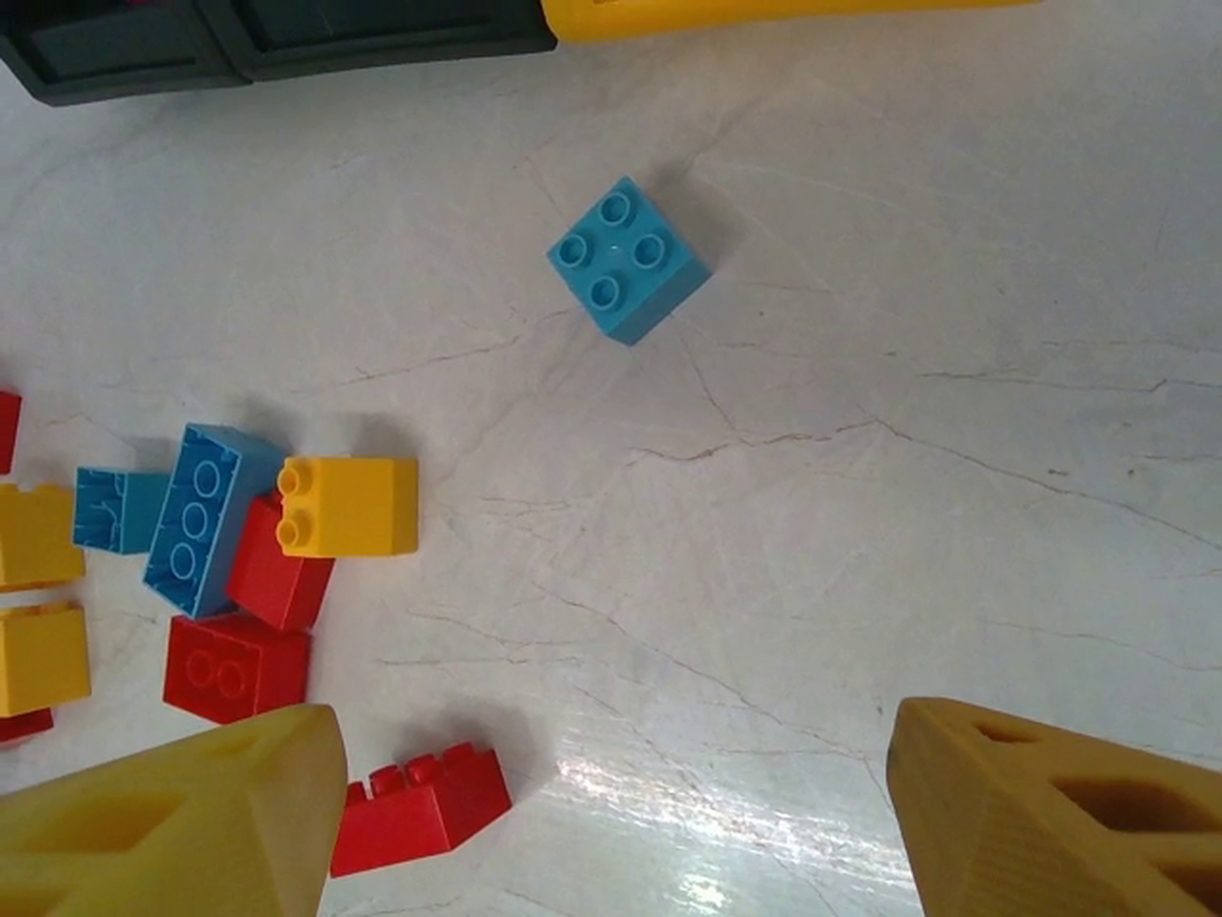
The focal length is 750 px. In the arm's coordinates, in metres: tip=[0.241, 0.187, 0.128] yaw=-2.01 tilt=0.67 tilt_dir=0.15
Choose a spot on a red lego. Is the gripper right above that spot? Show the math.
Red lego: pixel (235, 669)
Where the gripper would land: (791, 624)
Gap right in the image ≈ -0.187 m
Gap up in the image ≈ -0.021 m
Image right, in the arm's axes = (cos(yaw), sin(yaw)) = (cos(-2.01), sin(-2.01)) = (-0.425, -0.905)
Image up, in the arm's axes = (-sin(yaw), cos(yaw)) = (0.905, -0.425)
Move = gap right · image right + gap up · image up = -0.187 · (-0.425, -0.905) + (-0.021) · (0.905, -0.425) = (0.060, 0.178) m
Goal = tip + move = (0.241, 0.187) + (0.060, 0.178) = (0.301, 0.365) m
Distance to move = √(0.060² + 0.178²) = 0.188 m
Lined up (within 0.02 m)? 0.188 ≥ 0.02, so no
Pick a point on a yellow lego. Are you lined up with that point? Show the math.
Yellow lego: pixel (350, 507)
Where the gripper would land: (791, 624)
Gap right in the image ≈ -0.133 m
Gap up in the image ≈ 0.033 m
Image right, in the arm's axes = (cos(yaw), sin(yaw)) = (cos(-2.01), sin(-2.01)) = (-0.425, -0.905)
Image up, in the arm's axes = (-sin(yaw), cos(yaw)) = (0.905, -0.425)
Move = gap right · image right + gap up · image up = -0.133 · (-0.425, -0.905) + 0.033 · (0.905, -0.425) = (0.086, 0.106) m
Goal = tip + move = (0.241, 0.187) + (0.086, 0.106) = (0.327, 0.293) m
Distance to move = √(0.086² + 0.106²) = 0.136 m
Lined up (within 0.02 m)? 0.136 ≥ 0.02, so no
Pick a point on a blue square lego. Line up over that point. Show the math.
Blue square lego: pixel (625, 262)
Where the gripper would land: (791, 624)
Gap right in the image ≈ -0.037 m
Gap up in the image ≈ 0.098 m
Image right, in the arm's axes = (cos(yaw), sin(yaw)) = (cos(-2.01), sin(-2.01)) = (-0.425, -0.905)
Image up, in the arm's axes = (-sin(yaw), cos(yaw)) = (0.905, -0.425)
Move = gap right · image right + gap up · image up = -0.037 · (-0.425, -0.905) + 0.098 · (0.905, -0.425) = (0.104, -0.008) m
Goal = tip + move = (0.241, 0.187) + (0.104, -0.008) = (0.345, 0.179) m
Distance to move = √(0.104² + (-0.008)²) = 0.104 m
Already lined up (within 0.02 m)? 0.104 ≥ 0.02, so no
